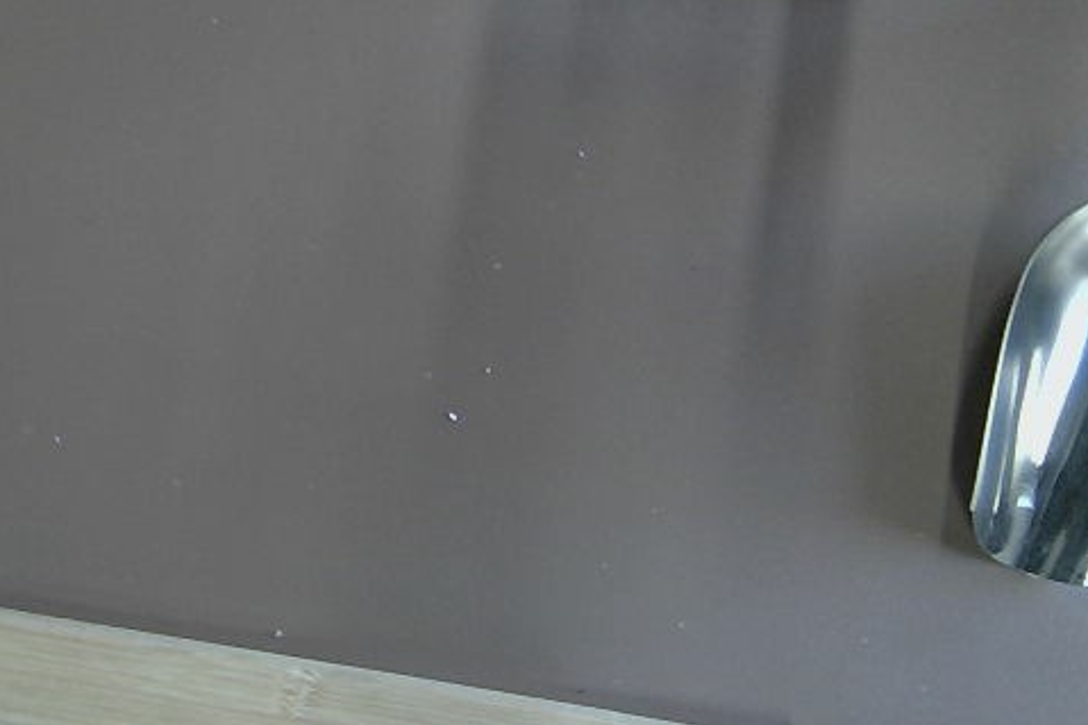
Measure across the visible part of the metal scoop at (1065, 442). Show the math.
Physical span ≈ 13.0 cm
Endpoints: (1065, 219), (1065, 580)
Span in pixels = 580 − 219 = 361 px
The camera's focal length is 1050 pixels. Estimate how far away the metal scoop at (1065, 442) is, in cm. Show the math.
Depth = focal length × physical span ÷ span in pixels = 1050 × 13.0 ÷ 361 = 37.8 cm
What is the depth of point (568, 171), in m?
0.428
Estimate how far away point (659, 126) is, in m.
0.426
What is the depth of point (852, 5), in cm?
42.3
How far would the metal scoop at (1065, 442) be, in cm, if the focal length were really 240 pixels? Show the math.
Depth = focal length × physical span ÷ span in pixels = 240 × 13.0 ÷ 361 = 8.6 cm
